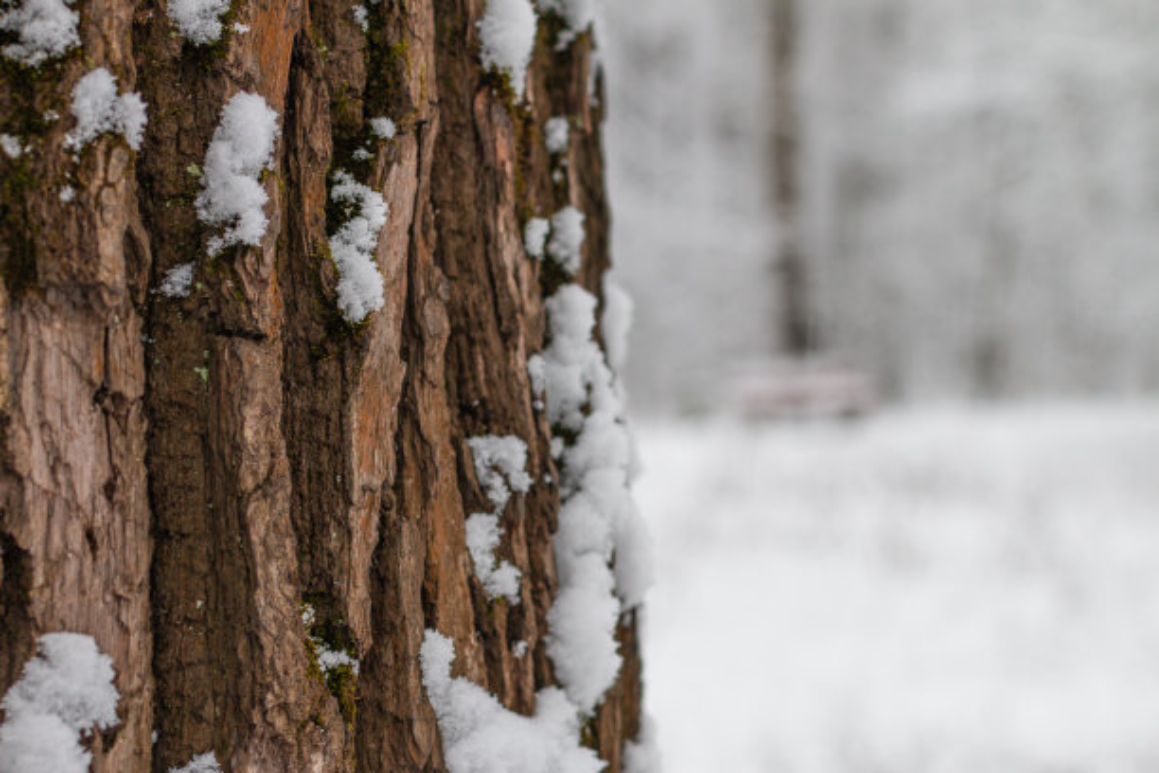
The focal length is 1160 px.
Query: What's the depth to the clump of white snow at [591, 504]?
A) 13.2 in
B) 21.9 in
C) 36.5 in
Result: B
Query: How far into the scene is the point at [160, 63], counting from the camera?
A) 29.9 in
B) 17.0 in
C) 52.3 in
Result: B
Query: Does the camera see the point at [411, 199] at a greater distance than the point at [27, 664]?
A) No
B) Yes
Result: B
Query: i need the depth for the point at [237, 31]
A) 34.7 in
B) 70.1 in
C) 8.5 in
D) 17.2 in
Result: D
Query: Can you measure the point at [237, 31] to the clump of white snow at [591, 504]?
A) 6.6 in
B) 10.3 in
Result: B
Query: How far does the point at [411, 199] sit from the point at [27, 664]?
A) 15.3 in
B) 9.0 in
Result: B
